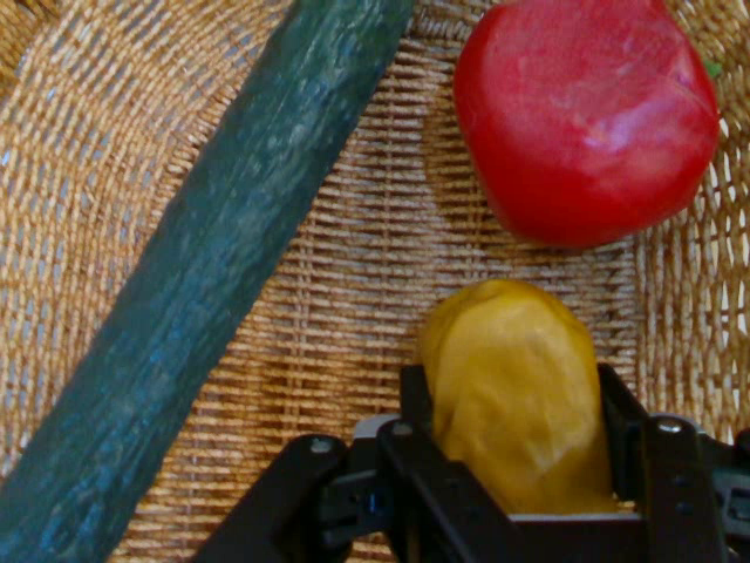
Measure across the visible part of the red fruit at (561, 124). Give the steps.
Physical size ≈ 6.7 cm
Edges: (459, 124), (718, 124)
Size in the image = 718 - 459 = 259 px
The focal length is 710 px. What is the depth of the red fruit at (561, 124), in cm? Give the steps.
Distance = focal length * physical size / size in the image = 710 * 6.7 / 259 = 18.4 cm
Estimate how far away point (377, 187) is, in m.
0.254
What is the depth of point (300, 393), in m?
0.240
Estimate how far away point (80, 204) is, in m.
0.254
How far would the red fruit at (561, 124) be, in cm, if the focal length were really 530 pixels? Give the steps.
Distance = focal length * physical size / size in the image = 530 * 6.7 / 259 = 13.7 cm
